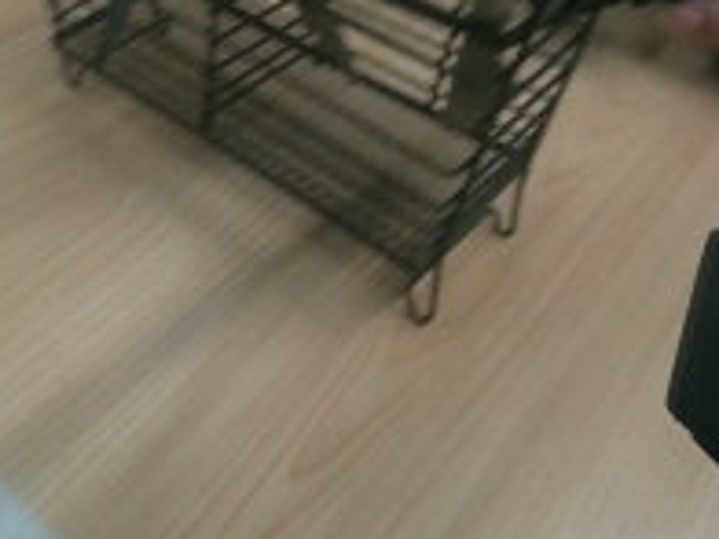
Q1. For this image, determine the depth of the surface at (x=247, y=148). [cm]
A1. 35.5 centimeters

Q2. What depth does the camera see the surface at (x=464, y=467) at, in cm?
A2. 27.8 centimeters

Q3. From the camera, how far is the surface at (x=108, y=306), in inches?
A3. 11.4 inches

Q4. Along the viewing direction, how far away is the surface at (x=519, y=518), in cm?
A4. 27.0 centimeters

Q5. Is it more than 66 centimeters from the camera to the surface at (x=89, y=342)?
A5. no

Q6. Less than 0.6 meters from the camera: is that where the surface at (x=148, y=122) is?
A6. yes

